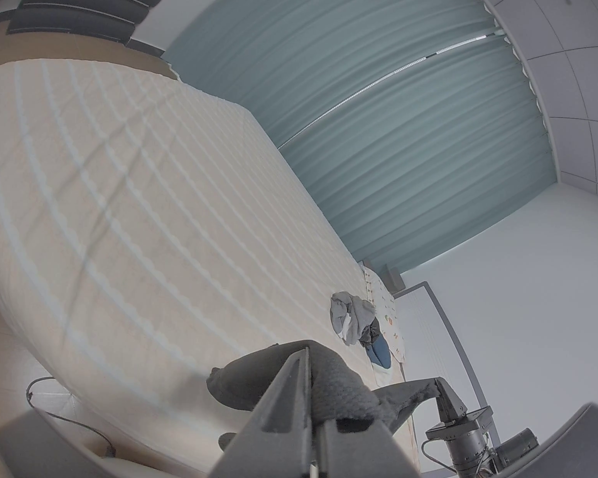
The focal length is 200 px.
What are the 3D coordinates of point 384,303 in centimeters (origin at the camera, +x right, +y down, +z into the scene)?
(56.5, 42.7, 121.7)

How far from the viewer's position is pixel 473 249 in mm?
1487

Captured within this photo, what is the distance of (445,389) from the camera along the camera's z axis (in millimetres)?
168

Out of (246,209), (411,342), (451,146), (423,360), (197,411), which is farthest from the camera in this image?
(451,146)

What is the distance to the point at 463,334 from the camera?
3.209ft

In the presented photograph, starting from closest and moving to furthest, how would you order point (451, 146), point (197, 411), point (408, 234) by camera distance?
point (197, 411)
point (451, 146)
point (408, 234)

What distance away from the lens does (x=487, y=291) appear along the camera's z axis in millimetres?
1082

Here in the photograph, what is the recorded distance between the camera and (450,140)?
4.350ft

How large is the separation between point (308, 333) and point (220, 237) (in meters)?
0.353

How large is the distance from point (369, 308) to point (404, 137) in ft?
4.638

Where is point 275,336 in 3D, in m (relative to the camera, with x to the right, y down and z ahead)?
(-0.057, 0.223, 0.426)

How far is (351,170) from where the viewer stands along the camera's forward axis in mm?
1609

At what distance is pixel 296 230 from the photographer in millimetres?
853

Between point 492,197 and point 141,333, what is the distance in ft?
8.051

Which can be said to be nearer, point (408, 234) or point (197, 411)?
point (197, 411)

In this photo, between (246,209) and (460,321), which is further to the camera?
(460,321)

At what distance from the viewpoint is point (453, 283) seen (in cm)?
136.9

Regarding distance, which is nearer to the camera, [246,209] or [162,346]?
[162,346]

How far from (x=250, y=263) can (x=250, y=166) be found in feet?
1.577

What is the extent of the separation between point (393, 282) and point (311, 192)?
3.740 ft

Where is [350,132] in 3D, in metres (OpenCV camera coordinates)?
(0.401, -0.870, 1.482)

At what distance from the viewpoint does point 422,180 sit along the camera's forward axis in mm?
1519

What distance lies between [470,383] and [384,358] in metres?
0.619
